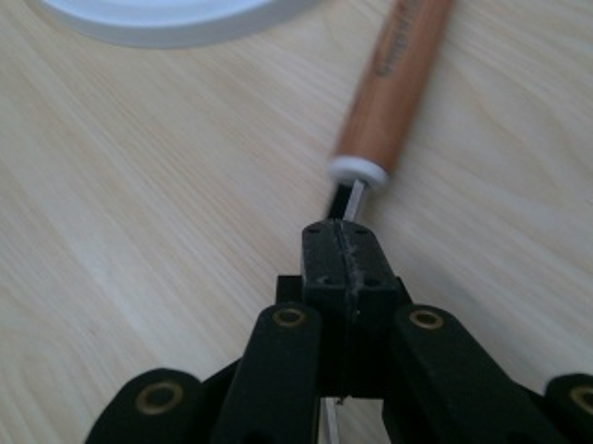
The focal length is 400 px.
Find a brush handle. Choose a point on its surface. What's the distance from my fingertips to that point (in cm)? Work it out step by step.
Where the fingertips would meet: at (326, 245), depth ≈ 11.2 cm
Brush handle: at (382, 111), depth ≈ 13.6 cm
Ahead = object depth - fingertip depth = 13.6 - 11.2 = 2.4 cm
Right of the fingertips ≈ 2.1 cm
Down from the fingertips ≈ -4.4 cm
Straight-line distance = sqrt(ahead^2 + right^2 + down^2) = sqrt(2.4^2 + 2.1^2 + (-4.4)^2) = 5.4 cm
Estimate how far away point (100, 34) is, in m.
0.17
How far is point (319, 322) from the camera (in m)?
0.07
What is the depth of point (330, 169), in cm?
14.2
